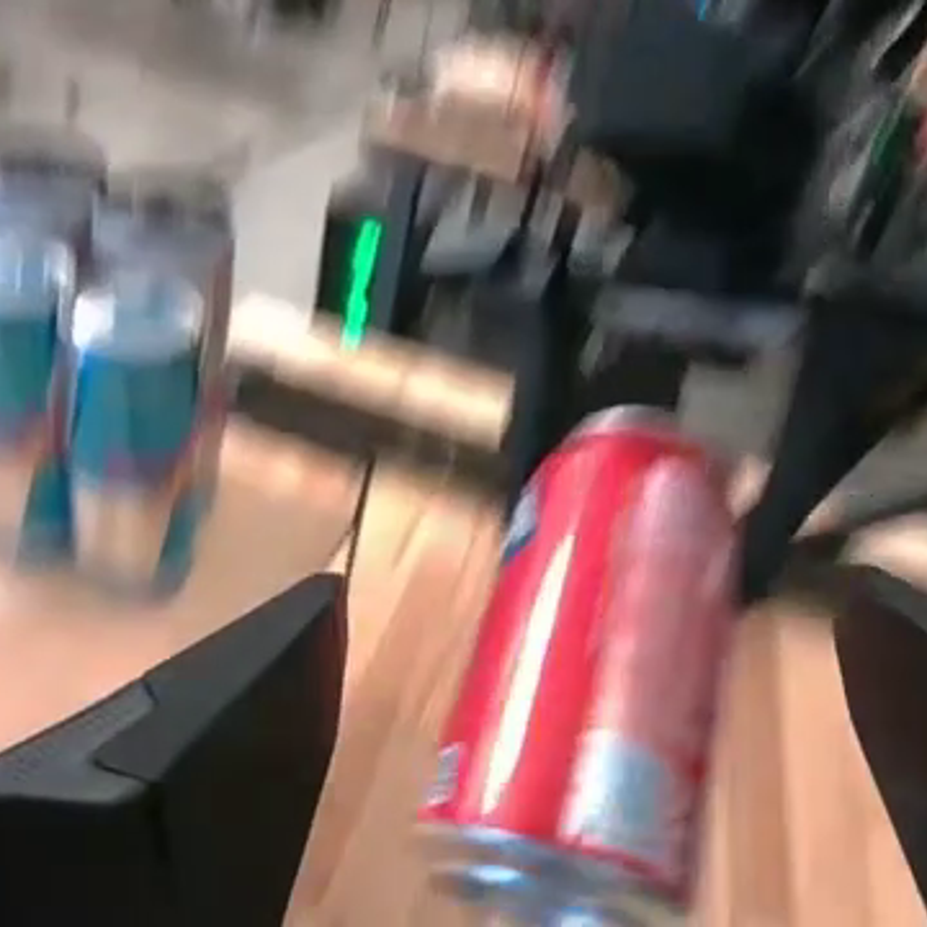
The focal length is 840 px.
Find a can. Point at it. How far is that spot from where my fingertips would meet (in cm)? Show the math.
Where the fingertips would meet: pixel (582, 616), depth ~ 11.0 cm
Can: pixel (593, 655), depth ~ 18.1 cm
Forward = object depth - fingertip depth = 18.1 - 11.0 = 7.1 cm
Right of the fingertips ~ 0.9 cm
Down from the fingertips ~ 2.1 cm
Distance = sqrt(forward**2 + right**2 + down**2) = sqrt(7.1**2 + 0.9**2 + 2.1**2) = 7.5 cm
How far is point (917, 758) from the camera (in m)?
0.086
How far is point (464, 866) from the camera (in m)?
0.173
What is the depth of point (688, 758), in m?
0.176
